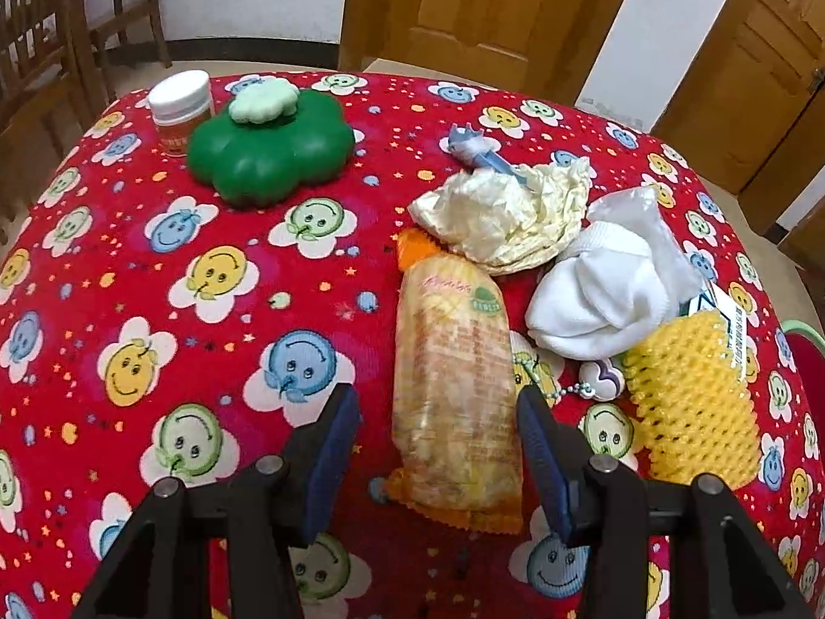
(1) Does the long orange-ended snack wrapper span more than 0.068 metres in width?
1) No
2) Yes
Solution: 1
(2) If the green flower-shaped box at [271, 151] were picked up and set down at the long orange-ended snack wrapper, which way would it have moved across the image: left or right?
1) right
2) left
Solution: 1
(3) Going by the photo, to move the small heart keychain to where the white-capped jar is, would you go right or left?
1) right
2) left
Solution: 2
(4) If the robot picked up the green flower-shaped box at [271, 151], which horizontal direction would it need to carry it to reach the crumpled cream plastic bag at [507, 211]?
1) left
2) right
Solution: 2
(5) In image coordinates, must the long orange-ended snack wrapper move up or down to reach the white-capped jar?
1) down
2) up
Solution: 2
(6) in the photo, does the crumpled cream plastic bag at [507, 211] have to go down or up to get to the small heart keychain?
1) down
2) up
Solution: 1
(7) For reaching the green flower-shaped box at [271, 151], does the long orange-ended snack wrapper go up or down in the picture?
1) up
2) down
Solution: 1
